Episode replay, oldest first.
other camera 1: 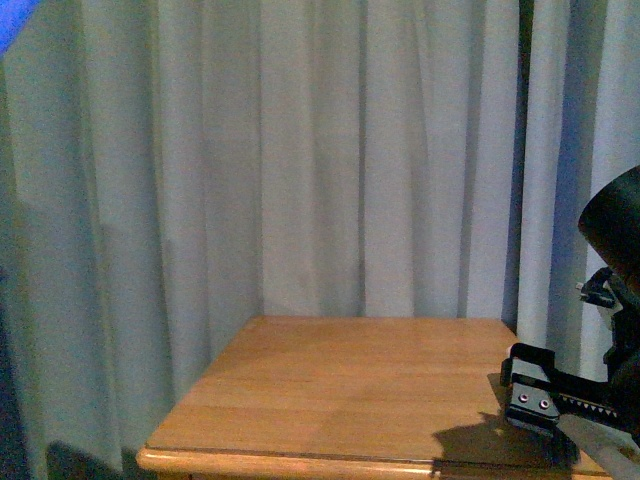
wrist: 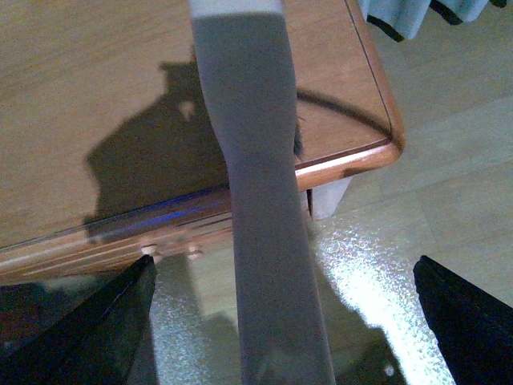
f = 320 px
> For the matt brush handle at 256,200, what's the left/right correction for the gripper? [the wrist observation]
Left: 8 millimeters.
